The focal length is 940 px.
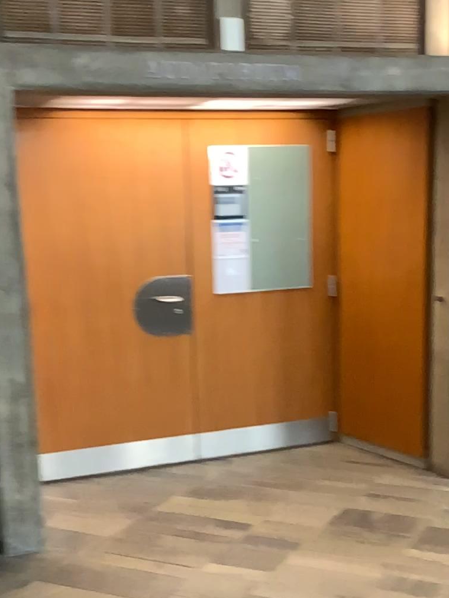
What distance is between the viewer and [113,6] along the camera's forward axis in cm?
455

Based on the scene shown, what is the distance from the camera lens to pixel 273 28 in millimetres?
4850

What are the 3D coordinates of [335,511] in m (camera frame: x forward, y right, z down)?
(4.69, 0.56, 1.08)

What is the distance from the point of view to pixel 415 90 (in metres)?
4.90

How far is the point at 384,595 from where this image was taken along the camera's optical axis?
3.68m

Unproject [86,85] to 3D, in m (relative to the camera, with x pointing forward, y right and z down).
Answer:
(4.31, -0.62, -0.95)

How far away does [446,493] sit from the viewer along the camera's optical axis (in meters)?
4.91

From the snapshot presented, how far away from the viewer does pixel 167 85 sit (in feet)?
14.5

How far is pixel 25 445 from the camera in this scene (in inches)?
166

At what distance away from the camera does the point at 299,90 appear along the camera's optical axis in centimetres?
469

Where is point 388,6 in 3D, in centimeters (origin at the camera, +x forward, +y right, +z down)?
(503, 86, -153)

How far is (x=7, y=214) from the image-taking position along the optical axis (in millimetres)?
4139
